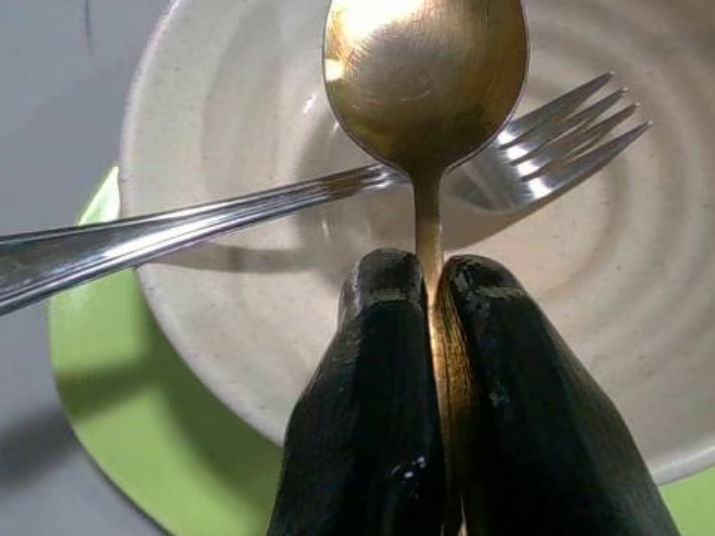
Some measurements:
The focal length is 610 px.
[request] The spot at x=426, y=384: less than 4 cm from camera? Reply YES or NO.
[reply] NO.
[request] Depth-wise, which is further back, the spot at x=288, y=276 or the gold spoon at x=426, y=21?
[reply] The spot at x=288, y=276.
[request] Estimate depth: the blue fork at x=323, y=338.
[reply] No blue fork in view.
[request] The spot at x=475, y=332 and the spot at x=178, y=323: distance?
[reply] 6.7 cm.
